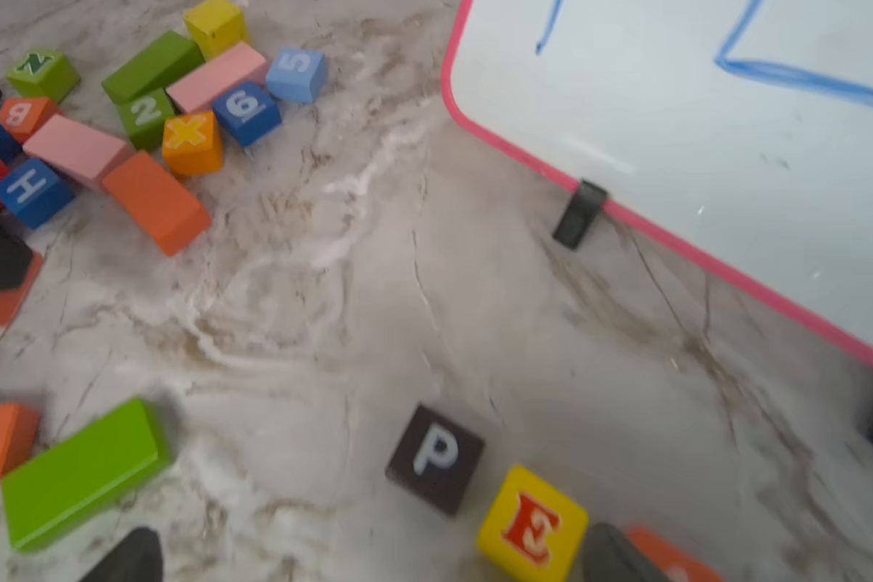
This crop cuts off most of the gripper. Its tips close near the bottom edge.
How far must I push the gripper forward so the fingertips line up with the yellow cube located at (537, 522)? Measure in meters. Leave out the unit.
0.054
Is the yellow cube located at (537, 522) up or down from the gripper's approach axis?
down
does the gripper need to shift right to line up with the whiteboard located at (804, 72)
Yep
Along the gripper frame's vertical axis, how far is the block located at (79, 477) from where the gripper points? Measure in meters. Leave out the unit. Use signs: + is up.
-0.067
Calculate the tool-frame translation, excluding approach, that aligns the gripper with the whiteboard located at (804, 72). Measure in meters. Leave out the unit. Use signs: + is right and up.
0.150, 0.069
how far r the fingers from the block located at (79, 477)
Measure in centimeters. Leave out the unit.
15.6
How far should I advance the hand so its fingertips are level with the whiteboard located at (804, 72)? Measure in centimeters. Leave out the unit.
12.3
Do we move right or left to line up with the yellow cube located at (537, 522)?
right
